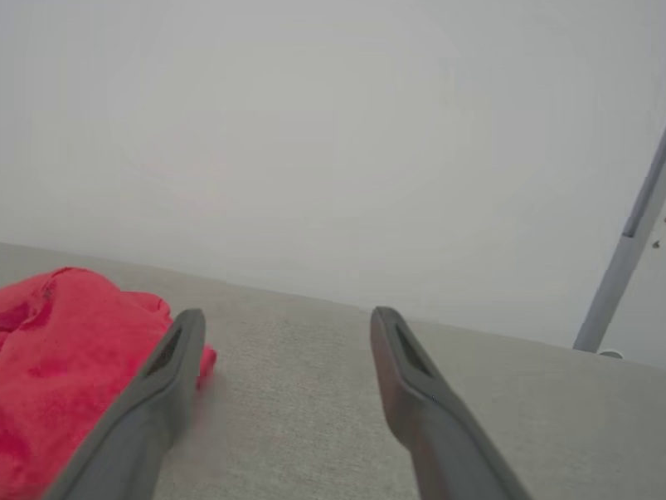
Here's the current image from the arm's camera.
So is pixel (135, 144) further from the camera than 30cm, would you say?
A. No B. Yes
B.
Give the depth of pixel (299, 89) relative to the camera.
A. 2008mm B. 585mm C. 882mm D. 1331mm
B.
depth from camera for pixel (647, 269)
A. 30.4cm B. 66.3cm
B.
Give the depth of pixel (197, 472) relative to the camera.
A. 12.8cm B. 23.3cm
B.
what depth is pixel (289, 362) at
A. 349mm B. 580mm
A.
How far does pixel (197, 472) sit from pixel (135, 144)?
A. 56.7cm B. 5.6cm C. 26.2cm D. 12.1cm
A.
